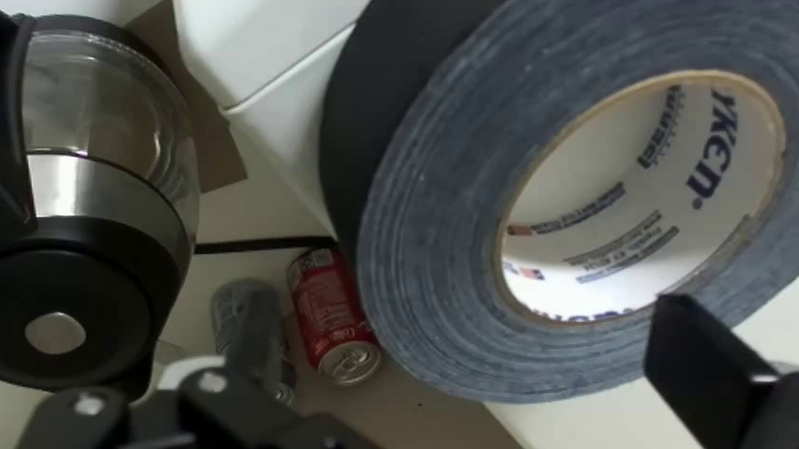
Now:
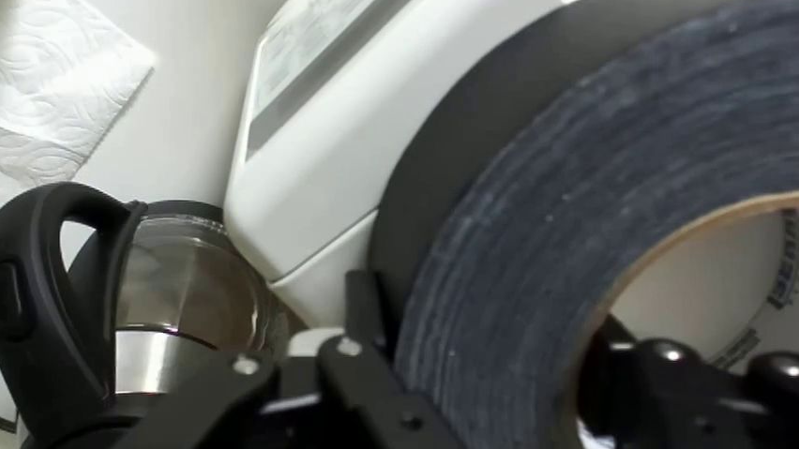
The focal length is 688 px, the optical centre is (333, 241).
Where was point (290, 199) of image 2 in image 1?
[247, 26]
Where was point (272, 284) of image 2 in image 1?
[226, 111]
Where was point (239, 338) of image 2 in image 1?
[142, 163]
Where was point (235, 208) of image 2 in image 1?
[191, 33]
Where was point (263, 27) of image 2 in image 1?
out of view
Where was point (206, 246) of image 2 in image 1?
[101, 65]
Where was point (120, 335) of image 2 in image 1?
[31, 158]
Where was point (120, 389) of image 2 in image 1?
[40, 213]
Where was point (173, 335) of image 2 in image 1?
[83, 158]
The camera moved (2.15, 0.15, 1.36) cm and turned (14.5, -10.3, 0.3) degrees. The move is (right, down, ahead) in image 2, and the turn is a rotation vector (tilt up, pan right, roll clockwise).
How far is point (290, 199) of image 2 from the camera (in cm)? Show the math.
In image 1: (247, 26)
Lens distortion: small
Corrected for the turn = (247, 26) rotated by (-14.5, 10.3, -0.3) degrees = (372, 208)
Shift in x = 372 − 290 = 82 px
Pixels from centre = 372 − 333 = 39 px
Depth = (focal length × move right − pixels from centre × move ahead) / shift = (688 × 2.15 − 39 × 1.36) / 82 = (1479.2 − 53.04) / 82 = 1426.16 / 82 = 17.4 cm
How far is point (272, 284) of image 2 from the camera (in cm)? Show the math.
In image 1: (226, 111)
Lens distortion: small
Corrected for the turn = (226, 111) rotated by (-14.5, 10.3, -0.3) degrees = (352, 288)
Shift in x = 352 − 272 = 80 px
Pixels from centre = 352 − 333 = 19 px
Depth = (focal length × move right − pixels from centre × move ahead) / shift = (688 × 2.15 − 19 × 1.36) / 80 = (1479.2 − 25.84) / 80 = 1453.36 / 80 = 18.2 cm
